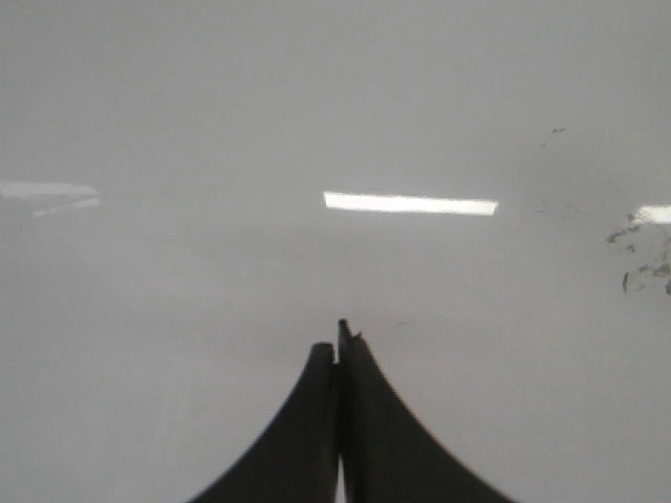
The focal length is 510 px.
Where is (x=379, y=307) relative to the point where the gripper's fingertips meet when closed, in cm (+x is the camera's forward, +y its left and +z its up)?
(26.3, -3.1, -1.8)

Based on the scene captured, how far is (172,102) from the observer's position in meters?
0.382

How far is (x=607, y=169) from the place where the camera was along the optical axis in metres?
0.370

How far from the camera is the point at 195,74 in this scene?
380mm

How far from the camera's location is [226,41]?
0.378m

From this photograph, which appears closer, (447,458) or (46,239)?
(447,458)

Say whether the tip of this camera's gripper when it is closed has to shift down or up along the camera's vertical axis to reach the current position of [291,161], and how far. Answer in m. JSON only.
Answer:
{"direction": "up", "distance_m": 0.089}

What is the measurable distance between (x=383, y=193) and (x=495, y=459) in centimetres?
21.1

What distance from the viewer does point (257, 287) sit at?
0.384m

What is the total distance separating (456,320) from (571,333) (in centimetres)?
8.2

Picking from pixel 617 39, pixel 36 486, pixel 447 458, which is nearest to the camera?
pixel 447 458

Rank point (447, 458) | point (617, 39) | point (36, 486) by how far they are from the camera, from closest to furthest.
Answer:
point (447, 458), point (617, 39), point (36, 486)

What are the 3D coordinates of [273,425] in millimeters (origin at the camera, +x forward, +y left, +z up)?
(80, 9, -29)

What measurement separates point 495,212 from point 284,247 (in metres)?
0.155

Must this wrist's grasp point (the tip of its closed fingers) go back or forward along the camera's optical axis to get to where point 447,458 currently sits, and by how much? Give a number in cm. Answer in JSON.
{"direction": "back", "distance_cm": 4.8}

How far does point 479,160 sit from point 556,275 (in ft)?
0.324

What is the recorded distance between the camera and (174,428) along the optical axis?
392 millimetres

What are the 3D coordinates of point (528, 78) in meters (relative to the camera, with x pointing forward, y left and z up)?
(0.369, -0.140, 0.115)

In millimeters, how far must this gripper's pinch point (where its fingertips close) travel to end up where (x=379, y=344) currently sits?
270

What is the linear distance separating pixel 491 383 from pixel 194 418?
22.2 centimetres

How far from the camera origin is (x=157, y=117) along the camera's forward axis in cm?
38.3

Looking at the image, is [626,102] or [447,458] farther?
[626,102]

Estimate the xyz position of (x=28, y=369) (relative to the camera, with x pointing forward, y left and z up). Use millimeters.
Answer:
(396, 231, -99)

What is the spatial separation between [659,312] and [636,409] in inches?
2.81

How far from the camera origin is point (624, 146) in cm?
36.9

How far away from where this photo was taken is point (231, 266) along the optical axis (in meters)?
0.384
